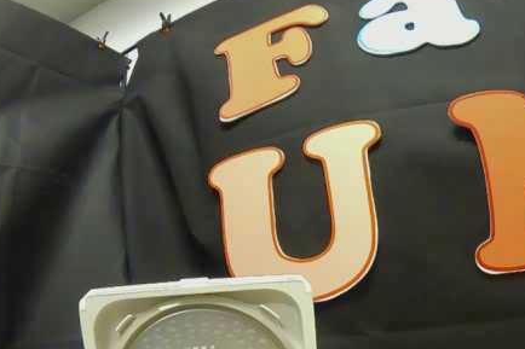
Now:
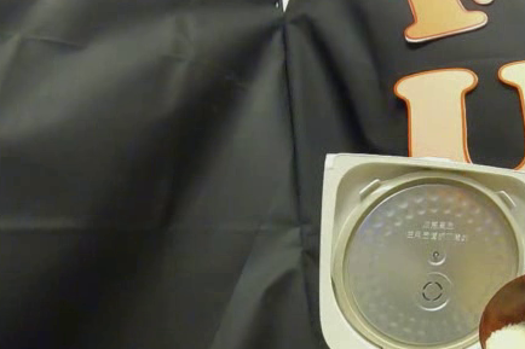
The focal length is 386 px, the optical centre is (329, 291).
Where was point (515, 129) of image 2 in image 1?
[322, 208]
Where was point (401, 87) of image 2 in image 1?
[214, 175]
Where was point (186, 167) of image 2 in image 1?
[19, 281]
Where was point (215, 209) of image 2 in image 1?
[51, 320]
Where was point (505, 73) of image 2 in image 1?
[310, 145]
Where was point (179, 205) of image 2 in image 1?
[17, 321]
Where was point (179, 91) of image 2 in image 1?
[8, 202]
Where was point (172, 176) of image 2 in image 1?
[6, 293]
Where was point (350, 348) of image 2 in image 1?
out of view
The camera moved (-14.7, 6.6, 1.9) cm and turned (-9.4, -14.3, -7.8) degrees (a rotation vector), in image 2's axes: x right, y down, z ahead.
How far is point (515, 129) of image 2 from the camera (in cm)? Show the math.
In image 1: (322, 208)
Lens distortion: too large to triangulate
Depth: about 53.1 cm
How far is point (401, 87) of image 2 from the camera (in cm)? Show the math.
In image 1: (214, 175)
Lens distortion: too large to triangulate
Depth: about 65.3 cm
